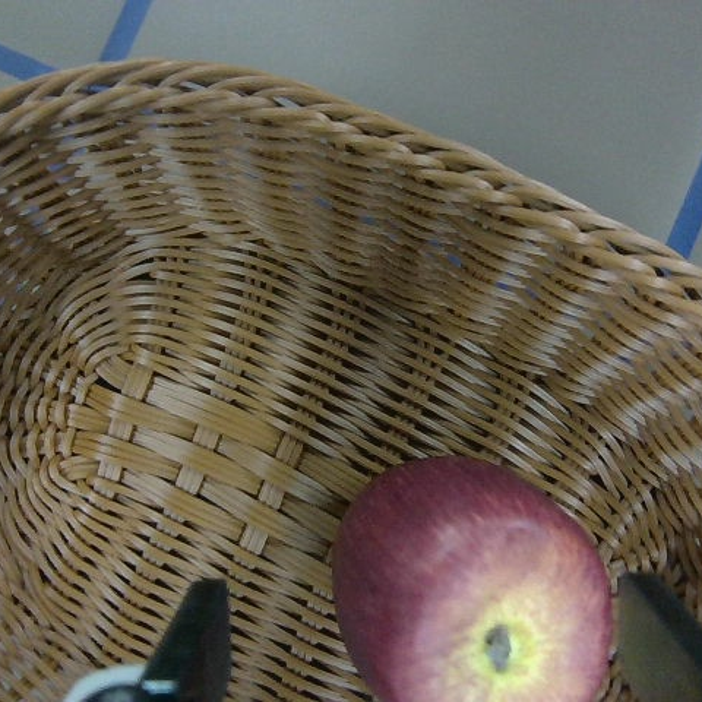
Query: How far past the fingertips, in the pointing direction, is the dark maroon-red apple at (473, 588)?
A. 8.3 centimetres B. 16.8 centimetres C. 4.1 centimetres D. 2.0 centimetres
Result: D
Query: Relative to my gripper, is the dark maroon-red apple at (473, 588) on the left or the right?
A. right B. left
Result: A
